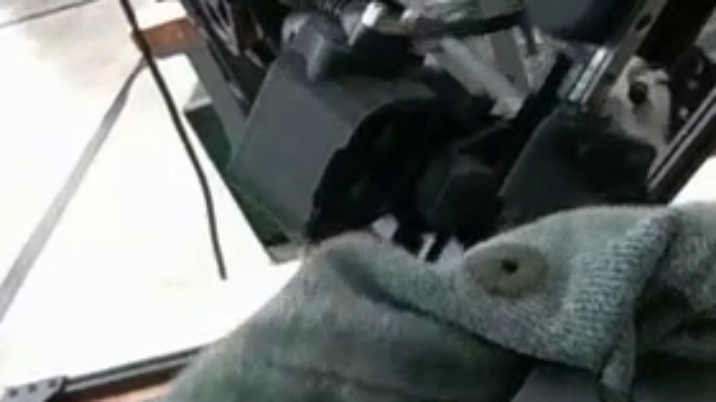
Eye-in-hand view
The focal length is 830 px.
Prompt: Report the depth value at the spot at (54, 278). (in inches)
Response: That's 108.8 inches.

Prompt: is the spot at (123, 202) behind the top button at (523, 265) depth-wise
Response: yes

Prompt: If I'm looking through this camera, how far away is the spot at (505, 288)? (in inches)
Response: Looks like 3.8 inches.

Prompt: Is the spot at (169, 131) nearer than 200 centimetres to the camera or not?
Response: no

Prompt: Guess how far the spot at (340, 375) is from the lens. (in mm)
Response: Roughly 102 millimetres.

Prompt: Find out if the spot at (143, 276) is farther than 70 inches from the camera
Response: yes

